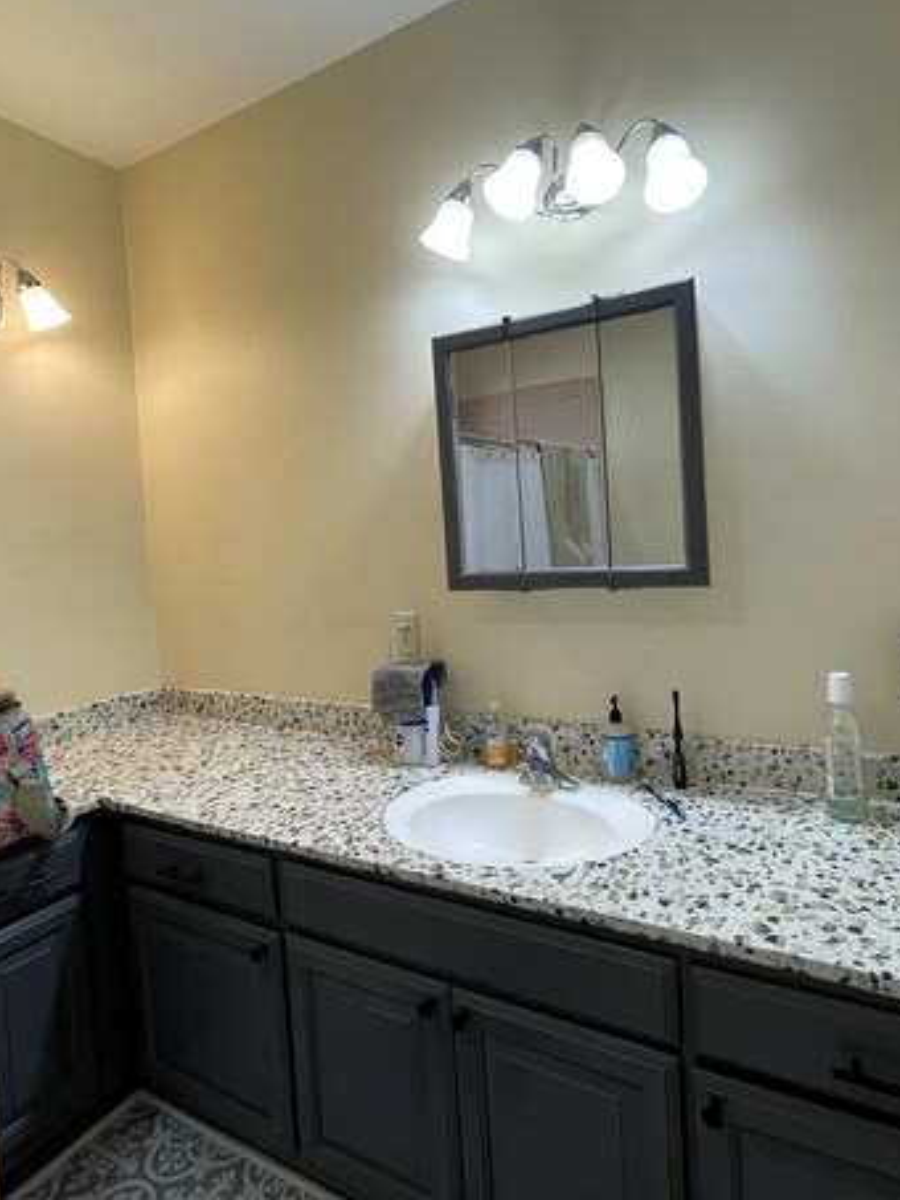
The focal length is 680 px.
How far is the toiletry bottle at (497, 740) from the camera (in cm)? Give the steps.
Edges: (497, 701), (497, 770)
True size ≈ 16.9 cm
Apparent size = 770 − 701 = 69 px
Distance from the camera = focal length × true size ÷ apparent size = 680 × 16.9 ÷ 69 = 166.6 cm
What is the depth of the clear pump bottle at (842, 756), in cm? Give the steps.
Edges: (843, 670), (847, 822)
True size ≈ 28.7 cm
Apparent size = √((847 − 843)² + (822 − 670)²) = 152 px
Distance from the camera = focal length × true size ÷ apparent size = 680 × 28.7 ÷ 152 = 128.4 cm
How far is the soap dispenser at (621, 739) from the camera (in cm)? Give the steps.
Edges: (617, 695), (617, 783)
True size ≈ 19.2 cm
Apparent size = 783 − 695 = 88 px
Distance from the camera = focal length × true size ÷ apparent size = 680 × 19.2 ÷ 88 = 148.4 cm
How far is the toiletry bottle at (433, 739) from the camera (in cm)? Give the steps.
Edges: (433, 704), (432, 767)
True size ≈ 15.7 cm
Apparent size = √((433 − 432)² + (767 − 704)²) = 63 px
Distance from the camera = focal length × true size ÷ apparent size = 680 × 15.7 ÷ 63 = 169.5 cm
